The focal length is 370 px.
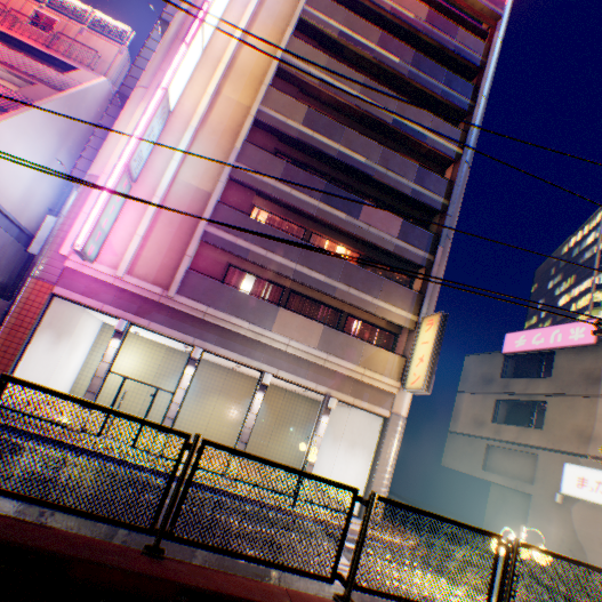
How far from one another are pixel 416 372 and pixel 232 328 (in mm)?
7666

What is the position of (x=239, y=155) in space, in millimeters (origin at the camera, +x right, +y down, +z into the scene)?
(-2667, -6144, 16080)

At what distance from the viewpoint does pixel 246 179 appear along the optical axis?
15920 mm

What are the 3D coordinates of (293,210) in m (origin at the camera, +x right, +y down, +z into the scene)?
(-0.40, -4.21, 17.71)

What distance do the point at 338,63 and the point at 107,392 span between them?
2056 centimetres

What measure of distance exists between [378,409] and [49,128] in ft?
65.0

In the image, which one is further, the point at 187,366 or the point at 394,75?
the point at 394,75

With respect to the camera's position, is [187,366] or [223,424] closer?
[187,366]

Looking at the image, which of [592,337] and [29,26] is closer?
[592,337]

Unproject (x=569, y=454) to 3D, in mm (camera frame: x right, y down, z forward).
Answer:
(13382, 7707, 18017)

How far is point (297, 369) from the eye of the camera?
14.9m

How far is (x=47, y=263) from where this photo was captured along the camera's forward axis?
13.2 metres

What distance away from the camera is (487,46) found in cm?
2182

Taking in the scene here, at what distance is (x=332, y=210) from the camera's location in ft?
55.0

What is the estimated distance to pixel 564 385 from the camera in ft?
65.1

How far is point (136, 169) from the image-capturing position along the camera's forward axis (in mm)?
14010

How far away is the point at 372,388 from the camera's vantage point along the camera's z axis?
15.6 m

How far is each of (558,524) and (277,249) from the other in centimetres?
1858

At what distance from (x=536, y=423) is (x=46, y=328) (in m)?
25.4

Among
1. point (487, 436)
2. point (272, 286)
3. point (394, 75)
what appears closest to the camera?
point (272, 286)

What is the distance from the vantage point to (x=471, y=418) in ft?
82.3

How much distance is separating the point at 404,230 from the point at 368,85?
7568 mm

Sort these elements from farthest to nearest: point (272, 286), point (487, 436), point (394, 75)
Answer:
point (487, 436) → point (394, 75) → point (272, 286)
